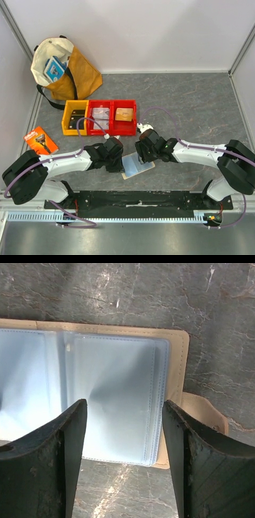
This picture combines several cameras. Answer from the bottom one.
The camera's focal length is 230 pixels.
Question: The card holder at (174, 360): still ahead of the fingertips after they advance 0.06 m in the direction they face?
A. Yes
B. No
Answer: B. No

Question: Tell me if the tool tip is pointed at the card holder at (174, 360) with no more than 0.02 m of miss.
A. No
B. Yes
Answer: A. No

